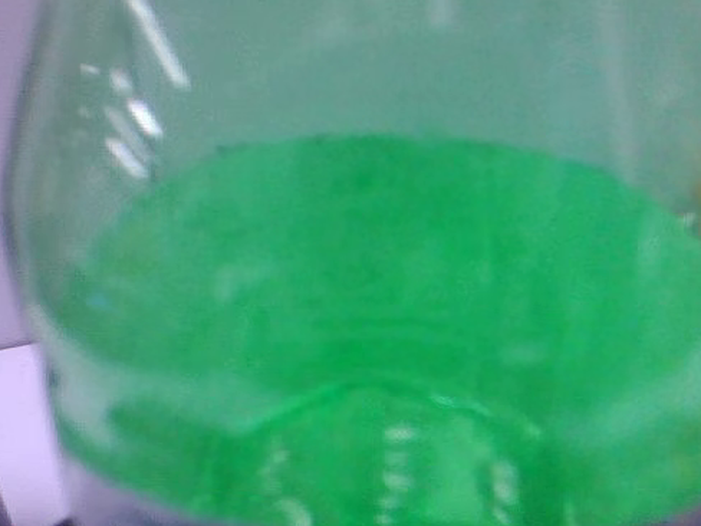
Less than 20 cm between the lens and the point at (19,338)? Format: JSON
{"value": false}
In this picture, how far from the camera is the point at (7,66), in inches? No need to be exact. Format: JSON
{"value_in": 13}
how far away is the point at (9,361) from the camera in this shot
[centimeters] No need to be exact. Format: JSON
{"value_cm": 35}
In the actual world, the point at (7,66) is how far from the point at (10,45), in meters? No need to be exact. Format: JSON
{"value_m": 0.01}
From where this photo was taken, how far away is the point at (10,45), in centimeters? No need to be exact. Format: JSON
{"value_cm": 32}
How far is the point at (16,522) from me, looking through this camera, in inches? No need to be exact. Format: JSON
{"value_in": 10}
